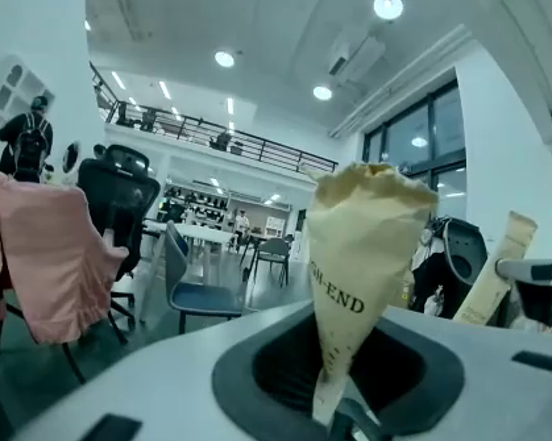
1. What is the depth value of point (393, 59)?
approx. 129.1in
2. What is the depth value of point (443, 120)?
approx. 105.2in
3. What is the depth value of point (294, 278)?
approx. 151.1in
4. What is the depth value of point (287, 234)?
approx. 286.5in
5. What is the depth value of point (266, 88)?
approx. 222.5in
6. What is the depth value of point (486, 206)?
approx. 63.9in
